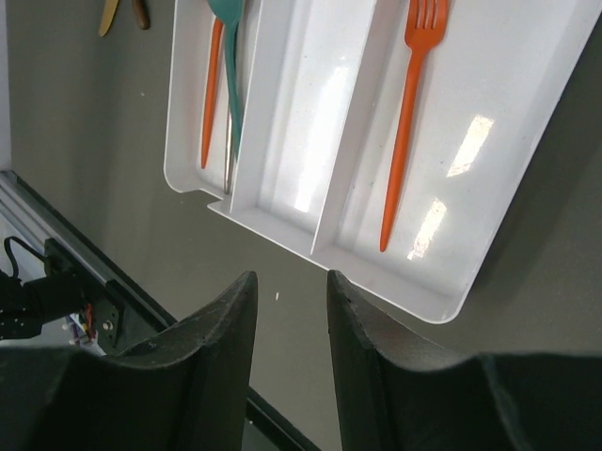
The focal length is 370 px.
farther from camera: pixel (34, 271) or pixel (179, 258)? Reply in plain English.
Pixel (34, 271) is further.
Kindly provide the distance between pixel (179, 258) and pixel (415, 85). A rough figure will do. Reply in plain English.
About 30 cm apart.
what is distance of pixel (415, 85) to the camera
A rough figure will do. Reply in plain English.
22 cm or so.
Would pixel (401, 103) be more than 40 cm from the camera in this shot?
Nope.
